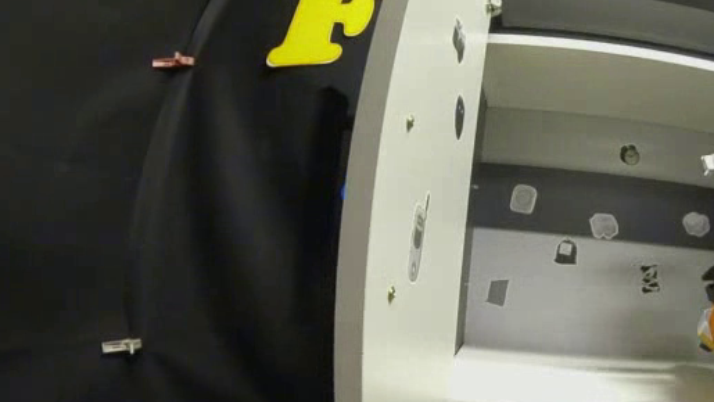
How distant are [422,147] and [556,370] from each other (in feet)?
1.463

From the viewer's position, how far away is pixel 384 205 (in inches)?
8.02

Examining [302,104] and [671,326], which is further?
[302,104]

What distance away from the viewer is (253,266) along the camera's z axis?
900 mm

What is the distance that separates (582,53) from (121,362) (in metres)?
1.038

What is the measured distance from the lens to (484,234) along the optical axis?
688 mm

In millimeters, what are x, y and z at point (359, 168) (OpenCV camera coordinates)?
(1, -16, 193)

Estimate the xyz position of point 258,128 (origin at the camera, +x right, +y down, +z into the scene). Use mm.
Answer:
(-221, -183, 952)

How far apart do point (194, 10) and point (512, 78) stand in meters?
0.890

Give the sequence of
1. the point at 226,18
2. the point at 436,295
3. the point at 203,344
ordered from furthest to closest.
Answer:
the point at 226,18, the point at 203,344, the point at 436,295

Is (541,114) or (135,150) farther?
(135,150)

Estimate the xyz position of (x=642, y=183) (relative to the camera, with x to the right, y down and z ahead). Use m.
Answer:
(0.449, -0.049, 0.607)

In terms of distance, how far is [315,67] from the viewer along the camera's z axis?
954 millimetres

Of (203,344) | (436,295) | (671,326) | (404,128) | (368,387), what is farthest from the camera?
(203,344)

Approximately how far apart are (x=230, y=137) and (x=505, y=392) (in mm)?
806

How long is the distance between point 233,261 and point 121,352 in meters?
0.350

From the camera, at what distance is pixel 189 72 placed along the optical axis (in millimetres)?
995

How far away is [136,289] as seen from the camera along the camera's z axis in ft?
2.916

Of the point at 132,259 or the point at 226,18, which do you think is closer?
the point at 132,259

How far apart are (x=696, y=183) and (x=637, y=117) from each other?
164 millimetres

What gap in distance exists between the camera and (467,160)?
40.9 centimetres

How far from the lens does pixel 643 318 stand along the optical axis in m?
0.571

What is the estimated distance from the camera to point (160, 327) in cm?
90.7
